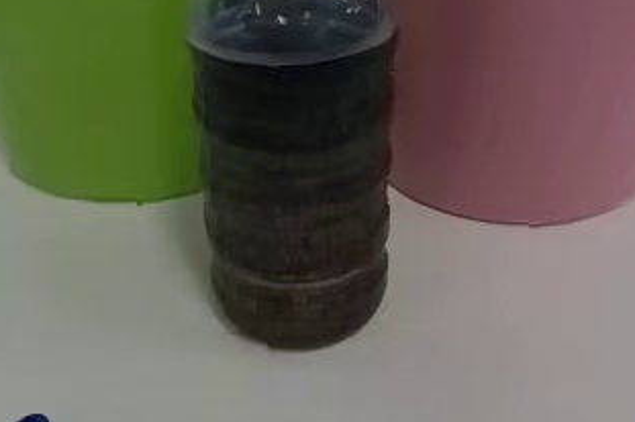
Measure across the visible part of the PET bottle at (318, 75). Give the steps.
Physical size ≈ 6.2 cm
Edges: (194, 75), (393, 75)
Size in pixels = 393 - 194 = 199 px
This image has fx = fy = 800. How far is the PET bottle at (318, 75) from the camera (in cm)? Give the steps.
Distance from the camera = focal length × physical size / size in pixels = 800 × 6.2 / 199 = 24.9 cm
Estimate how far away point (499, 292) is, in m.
0.33
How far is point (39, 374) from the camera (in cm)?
29.2
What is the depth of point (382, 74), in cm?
25.2
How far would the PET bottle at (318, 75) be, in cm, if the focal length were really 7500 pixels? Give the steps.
Distance from the camera = focal length × physical size / size in pixels = 7500 × 6.2 / 199 = 233.7 cm
